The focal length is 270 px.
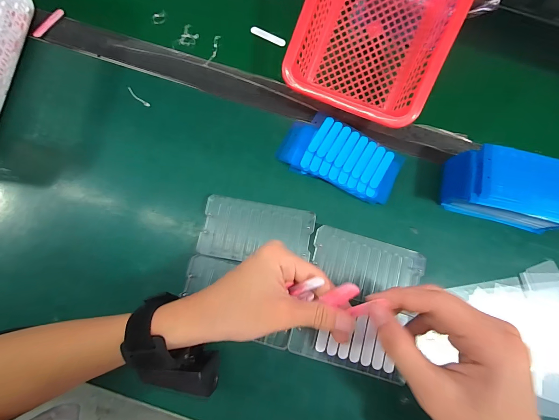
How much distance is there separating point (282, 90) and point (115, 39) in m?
0.224

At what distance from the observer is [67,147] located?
0.331 m

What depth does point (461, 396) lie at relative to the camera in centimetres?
16.5

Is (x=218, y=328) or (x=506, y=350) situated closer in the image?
(x=506, y=350)

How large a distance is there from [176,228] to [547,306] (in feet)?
1.370

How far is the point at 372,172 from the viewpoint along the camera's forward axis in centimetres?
31.6

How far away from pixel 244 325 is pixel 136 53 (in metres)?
0.352

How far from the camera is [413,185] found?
0.324 m

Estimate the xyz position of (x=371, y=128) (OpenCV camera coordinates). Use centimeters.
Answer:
(11.5, -10.2, 34.0)

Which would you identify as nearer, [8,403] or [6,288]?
[8,403]

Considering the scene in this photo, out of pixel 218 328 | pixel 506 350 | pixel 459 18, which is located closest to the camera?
pixel 506 350

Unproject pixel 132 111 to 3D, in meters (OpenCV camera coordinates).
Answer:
(-0.179, -0.121, 0.332)

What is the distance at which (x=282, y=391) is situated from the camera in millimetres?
277

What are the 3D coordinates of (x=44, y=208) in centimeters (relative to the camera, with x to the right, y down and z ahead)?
(-26.5, -0.2, 30.6)

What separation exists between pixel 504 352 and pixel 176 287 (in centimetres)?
28.3

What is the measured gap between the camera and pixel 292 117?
13.16 inches

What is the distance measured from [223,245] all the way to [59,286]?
7.00 inches

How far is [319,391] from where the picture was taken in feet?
0.915

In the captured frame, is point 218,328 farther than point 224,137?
No

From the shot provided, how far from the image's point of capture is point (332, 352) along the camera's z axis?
27.4 centimetres

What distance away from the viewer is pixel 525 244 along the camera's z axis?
1.033 feet

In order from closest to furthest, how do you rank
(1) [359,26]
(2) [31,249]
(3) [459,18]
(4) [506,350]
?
(4) [506,350] < (3) [459,18] < (2) [31,249] < (1) [359,26]

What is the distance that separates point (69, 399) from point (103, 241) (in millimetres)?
797
